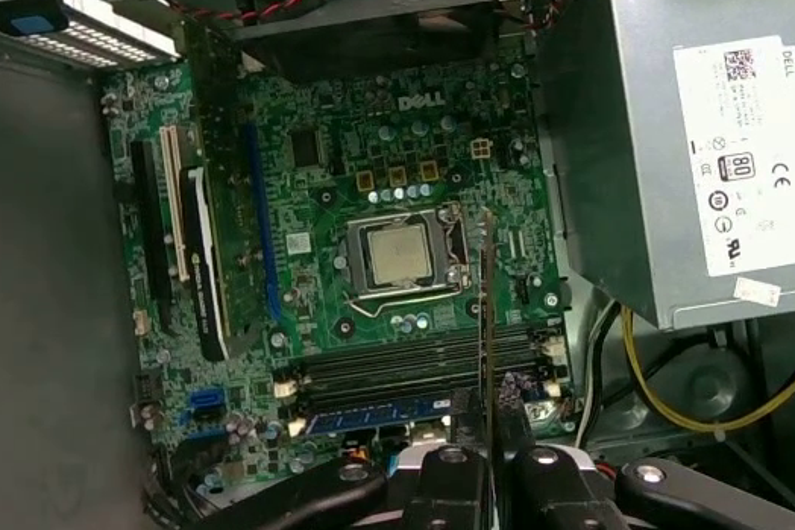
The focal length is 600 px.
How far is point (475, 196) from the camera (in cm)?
34.4
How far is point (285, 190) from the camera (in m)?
0.34
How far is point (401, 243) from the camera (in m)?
0.34
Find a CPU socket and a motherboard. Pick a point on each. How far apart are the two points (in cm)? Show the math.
CPU socket: pixel (408, 255), depth ≈ 33.8 cm
Motherboard: pixel (323, 228), depth ≈ 34.4 cm
Gap in the image plane ≈ 5.1 cm
Depth gap = 34.4 - 33.8 = 0.6 cm
Distance = √(gap in the image plane² + depth gap²) = √(5.1² + 0.6²) = 5.1 cm
